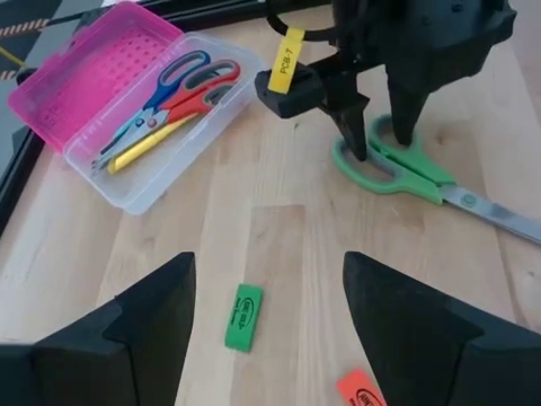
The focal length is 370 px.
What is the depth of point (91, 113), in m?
0.455
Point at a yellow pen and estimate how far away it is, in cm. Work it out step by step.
Position in the image: (131, 153)
Edge pixels: (107, 170), (190, 115)
Size in the image = √((190 - 107)² + (170 - 115)²) = 100 px
Real size ≈ 10.9 cm
Depth = focal length · real size / size in the image = 370 · 10.9 / 100 = 40.3 cm
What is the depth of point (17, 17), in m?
2.831
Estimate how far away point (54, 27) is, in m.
2.552
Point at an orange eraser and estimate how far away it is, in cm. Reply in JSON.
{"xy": [362, 385], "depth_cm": 23.5}
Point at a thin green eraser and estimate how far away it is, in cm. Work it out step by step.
Position in the image: (249, 294)
Edge pixels: (236, 348), (251, 286)
Size in the image = √((251 - 236)² + (348 - 286)²) = 64 px
Real size ≈ 4.8 cm
Depth = focal length · real size / size in the image = 370 · 4.8 / 64 = 27.8 cm
